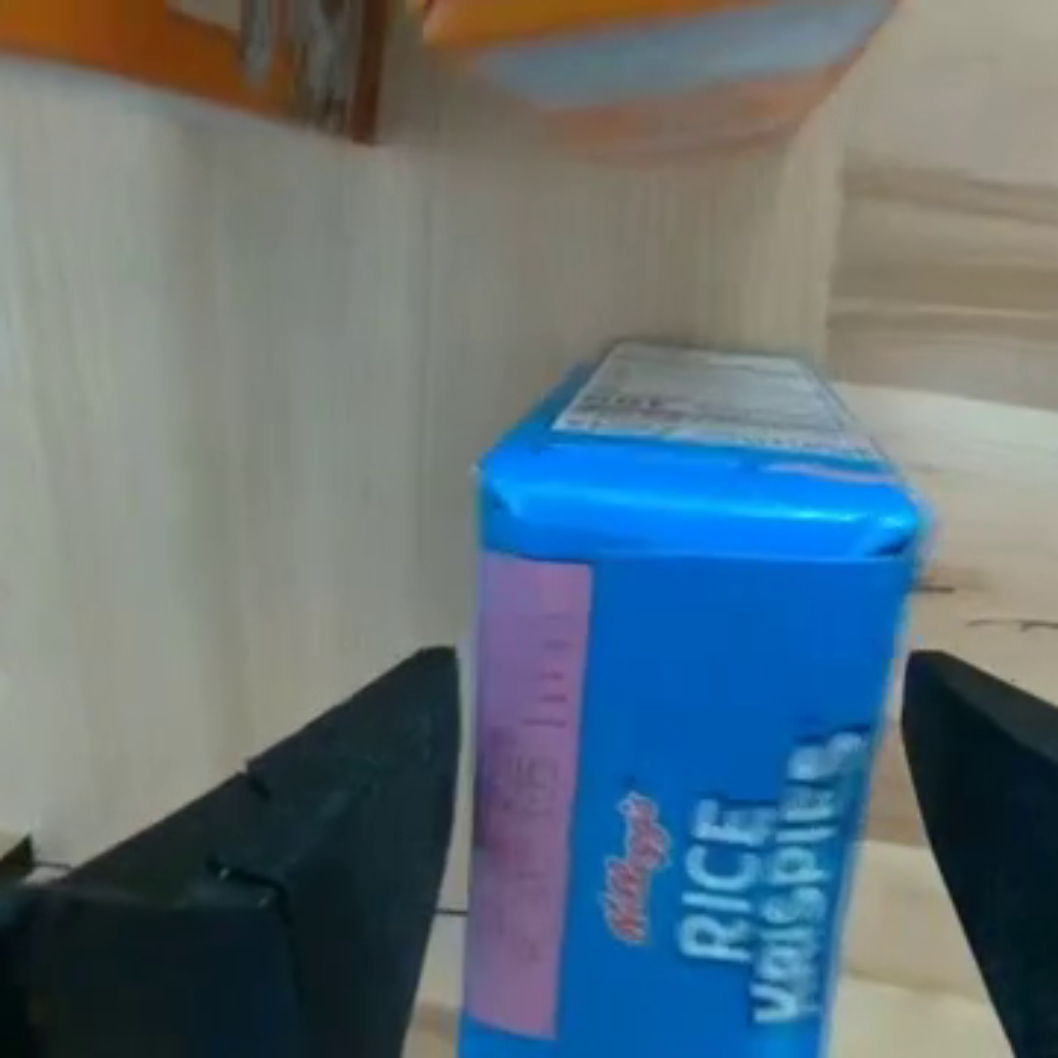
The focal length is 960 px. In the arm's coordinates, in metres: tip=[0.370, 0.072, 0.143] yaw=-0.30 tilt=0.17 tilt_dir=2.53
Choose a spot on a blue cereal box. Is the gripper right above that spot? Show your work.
Blue cereal box: pixel (695, 768)
Going straight down, the gripper lands at: (699, 692)
Error right in the picture: about 0.001 m
Error up in the picture: about -0.002 m
Picture right, in the arm's axes = (cos(yaw), sin(yaw)) = (cos(-0.30), sin(-0.30)) = (0.955, -0.296)
Picture up, in the arm's axes = (-sin(yaw), cos(yaw)) = (0.296, 0.955)
Move = error right * picture right + error up * picture up = 0.001 * (0.955, -0.296) + (-0.002) * (0.296, 0.955) = (0.000, -0.002) m
Target = tip + move = (0.370, 0.072) + (0.000, -0.002) = (0.370, 0.070) m
Distance to move = sqrt(0.000^2 + (-0.002)^2) = 0.002 m
Lined up (within 0.02 m)? 0.002 < 0.02, so yes
